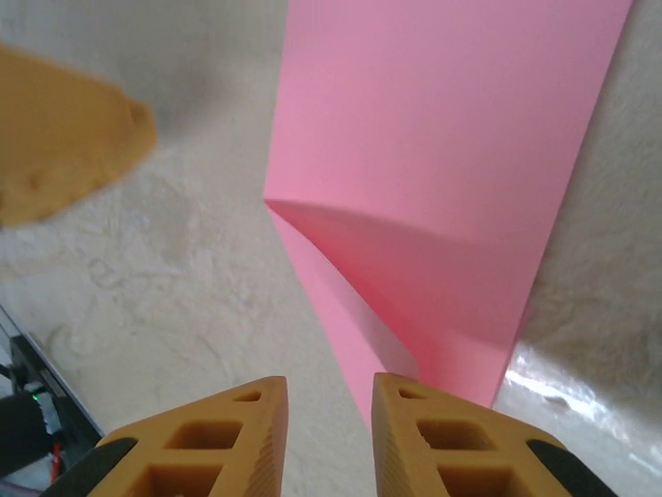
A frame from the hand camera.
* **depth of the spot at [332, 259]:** 14.2 cm.
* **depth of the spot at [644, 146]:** 8.4 cm.
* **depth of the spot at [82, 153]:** 10.7 cm.
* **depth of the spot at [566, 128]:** 9.2 cm.
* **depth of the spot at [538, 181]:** 9.8 cm.
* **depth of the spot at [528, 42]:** 9.4 cm.
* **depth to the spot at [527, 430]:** 6.6 cm.
